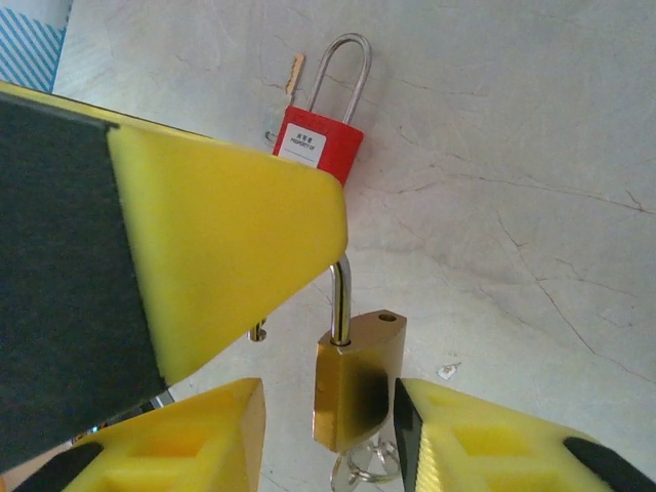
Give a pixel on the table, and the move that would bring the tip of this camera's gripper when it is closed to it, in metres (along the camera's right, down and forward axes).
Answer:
[533, 154], offset (0.079, -0.071, 0.060)

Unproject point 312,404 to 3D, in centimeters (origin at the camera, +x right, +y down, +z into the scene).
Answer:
(-0.6, 8.5, 21.7)

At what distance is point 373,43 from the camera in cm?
19.7

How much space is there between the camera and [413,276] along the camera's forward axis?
182 millimetres

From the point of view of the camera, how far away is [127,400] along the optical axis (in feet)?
0.177

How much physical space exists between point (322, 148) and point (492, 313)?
10.4cm

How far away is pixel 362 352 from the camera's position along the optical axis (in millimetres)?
87

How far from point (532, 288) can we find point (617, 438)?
56 millimetres

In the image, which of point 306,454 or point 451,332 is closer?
point 451,332

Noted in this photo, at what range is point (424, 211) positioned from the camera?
17.9 cm

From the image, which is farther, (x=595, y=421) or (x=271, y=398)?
(x=271, y=398)

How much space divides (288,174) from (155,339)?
30mm

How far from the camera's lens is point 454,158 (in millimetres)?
171

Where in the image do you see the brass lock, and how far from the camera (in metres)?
(354, 394), 0.087 metres

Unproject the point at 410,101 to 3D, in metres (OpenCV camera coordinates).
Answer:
(0.040, -0.067, 0.184)

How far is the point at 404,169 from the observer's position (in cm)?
18.6

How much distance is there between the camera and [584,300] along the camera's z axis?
142 millimetres

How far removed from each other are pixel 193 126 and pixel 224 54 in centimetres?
5.4

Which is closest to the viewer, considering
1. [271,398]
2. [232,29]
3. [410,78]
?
[410,78]

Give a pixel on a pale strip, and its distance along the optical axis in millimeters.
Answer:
[295,72], 227 millimeters
